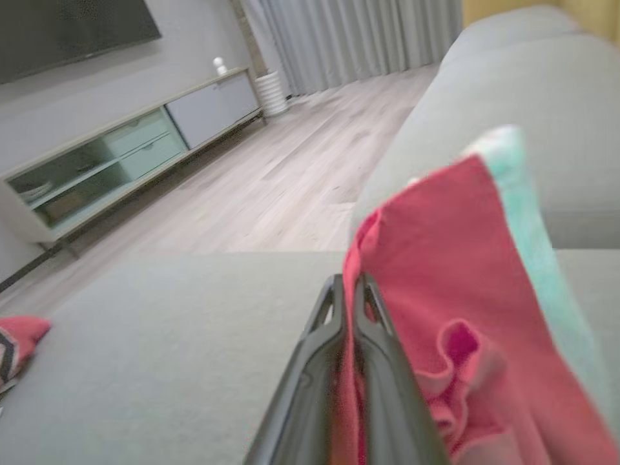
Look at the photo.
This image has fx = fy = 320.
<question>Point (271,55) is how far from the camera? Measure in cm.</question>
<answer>359.3 centimeters or so.</answer>
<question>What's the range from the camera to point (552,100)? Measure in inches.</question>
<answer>Approximately 22.3 inches.</answer>
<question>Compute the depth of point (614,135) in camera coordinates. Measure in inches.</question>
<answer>About 16.4 inches.</answer>
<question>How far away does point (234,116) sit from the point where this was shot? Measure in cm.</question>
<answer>It's about 276.3 centimeters away.</answer>
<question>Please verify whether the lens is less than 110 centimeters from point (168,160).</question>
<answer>no</answer>
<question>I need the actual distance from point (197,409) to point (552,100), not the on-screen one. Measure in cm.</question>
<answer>Approximately 74.3 centimeters.</answer>
